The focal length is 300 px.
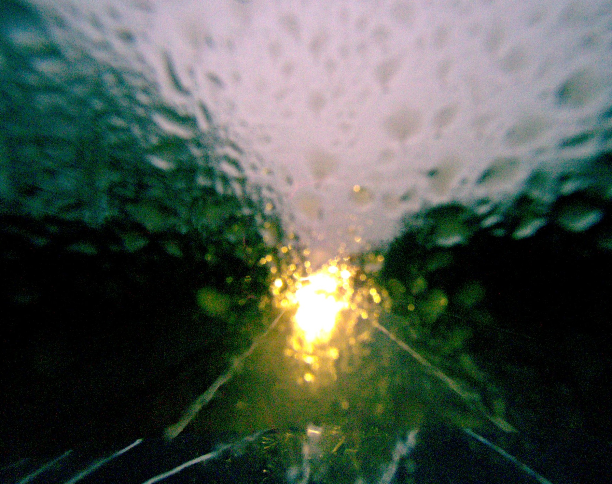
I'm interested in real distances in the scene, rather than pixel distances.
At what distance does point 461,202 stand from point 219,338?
1243 inches

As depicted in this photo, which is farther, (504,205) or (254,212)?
(254,212)

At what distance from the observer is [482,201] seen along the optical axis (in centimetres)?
2864

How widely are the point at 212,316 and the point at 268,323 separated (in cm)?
427

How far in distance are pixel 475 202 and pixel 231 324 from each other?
27.6 metres

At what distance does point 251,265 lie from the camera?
4241 cm

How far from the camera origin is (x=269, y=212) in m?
49.3

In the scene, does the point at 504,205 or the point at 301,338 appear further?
the point at 504,205

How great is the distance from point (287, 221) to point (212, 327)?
39.3m

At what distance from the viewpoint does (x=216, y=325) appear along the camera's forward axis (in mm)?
11405

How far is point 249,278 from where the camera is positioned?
1601 inches

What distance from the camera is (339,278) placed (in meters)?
52.0

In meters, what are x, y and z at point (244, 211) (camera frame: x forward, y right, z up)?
(37.07, -7.42, 3.55)

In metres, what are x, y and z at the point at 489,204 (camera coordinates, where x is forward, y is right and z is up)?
(26.41, 16.35, 3.30)

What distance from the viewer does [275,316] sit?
1283cm

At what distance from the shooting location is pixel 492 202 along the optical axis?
1011 inches

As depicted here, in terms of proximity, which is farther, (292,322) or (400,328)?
(292,322)

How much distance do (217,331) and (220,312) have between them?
7570mm

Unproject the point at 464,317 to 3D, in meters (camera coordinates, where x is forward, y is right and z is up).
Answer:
(11.51, 6.41, -3.04)

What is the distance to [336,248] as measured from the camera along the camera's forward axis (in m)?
71.4

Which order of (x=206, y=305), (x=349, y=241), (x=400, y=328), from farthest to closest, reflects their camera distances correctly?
(x=349, y=241), (x=206, y=305), (x=400, y=328)

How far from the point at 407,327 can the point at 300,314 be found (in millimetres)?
5490

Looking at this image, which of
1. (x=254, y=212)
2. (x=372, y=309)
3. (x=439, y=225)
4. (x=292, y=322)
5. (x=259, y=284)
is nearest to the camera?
(x=292, y=322)
